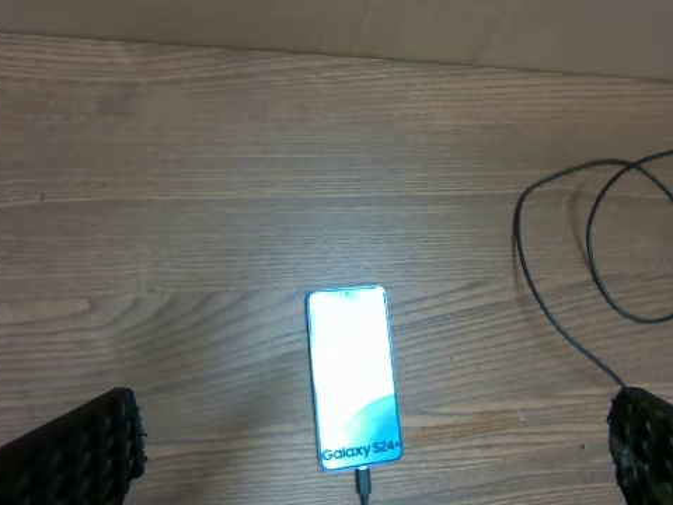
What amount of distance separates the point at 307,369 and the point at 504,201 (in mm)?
276

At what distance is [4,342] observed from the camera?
0.380m

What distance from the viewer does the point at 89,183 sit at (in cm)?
42.0

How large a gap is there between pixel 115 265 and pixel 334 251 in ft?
0.639

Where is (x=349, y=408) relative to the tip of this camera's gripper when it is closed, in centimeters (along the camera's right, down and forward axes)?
(0.8, 10.6, 31.1)

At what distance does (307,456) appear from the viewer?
0.398 metres

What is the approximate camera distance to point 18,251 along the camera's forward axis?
397 millimetres

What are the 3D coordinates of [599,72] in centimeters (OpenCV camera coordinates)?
(33.1, -22.7, 55.3)

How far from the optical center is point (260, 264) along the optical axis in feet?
1.410

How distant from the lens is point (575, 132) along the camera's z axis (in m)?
0.532

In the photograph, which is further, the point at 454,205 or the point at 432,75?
the point at 432,75

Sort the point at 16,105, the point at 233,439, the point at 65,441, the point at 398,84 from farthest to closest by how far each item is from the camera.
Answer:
1. the point at 398,84
2. the point at 16,105
3. the point at 233,439
4. the point at 65,441

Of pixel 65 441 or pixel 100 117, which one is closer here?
pixel 65 441

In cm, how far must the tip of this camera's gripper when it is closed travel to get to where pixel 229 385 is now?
33.0

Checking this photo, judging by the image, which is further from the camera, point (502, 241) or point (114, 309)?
point (502, 241)

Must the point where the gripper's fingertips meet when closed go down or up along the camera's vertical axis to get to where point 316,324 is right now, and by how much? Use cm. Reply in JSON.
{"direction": "down", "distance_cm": 3.2}

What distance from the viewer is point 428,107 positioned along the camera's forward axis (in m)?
0.502

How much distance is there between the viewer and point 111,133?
434 millimetres

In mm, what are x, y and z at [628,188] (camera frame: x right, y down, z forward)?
(353, -77, 528)

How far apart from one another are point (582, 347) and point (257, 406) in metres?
0.338

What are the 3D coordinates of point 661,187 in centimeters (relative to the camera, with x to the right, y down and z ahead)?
(40.0, -8.1, 53.6)

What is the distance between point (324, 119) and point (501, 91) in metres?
0.218

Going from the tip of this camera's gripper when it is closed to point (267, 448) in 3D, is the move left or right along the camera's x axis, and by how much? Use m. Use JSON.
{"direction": "left", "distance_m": 0.063}

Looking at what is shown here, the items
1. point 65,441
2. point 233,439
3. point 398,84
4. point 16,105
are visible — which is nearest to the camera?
point 65,441

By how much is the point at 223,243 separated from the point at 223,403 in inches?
5.59

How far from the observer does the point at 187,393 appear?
15.49 inches
